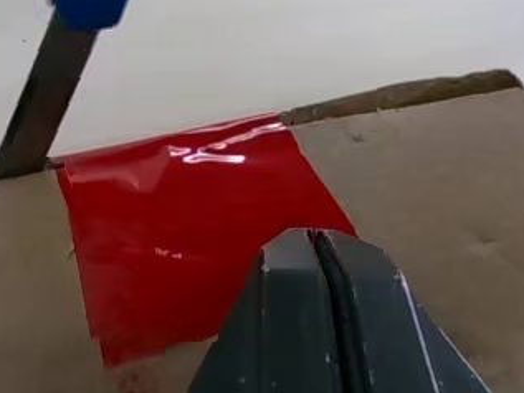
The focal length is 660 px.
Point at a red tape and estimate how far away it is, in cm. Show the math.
Pixel: (174, 213)
Edges: (79, 263), (339, 208)
Span in pixels = sqrt((339 - 79)^2 + (263 - 208)^2) = 266 px
Actual span ≈ 4.6 cm
Depth = focal length * actual span / span in pixels = 660 * 4.6 / 266 = 11.4 cm
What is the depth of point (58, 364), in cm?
9.4
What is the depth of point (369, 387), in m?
0.062
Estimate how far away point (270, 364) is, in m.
0.065
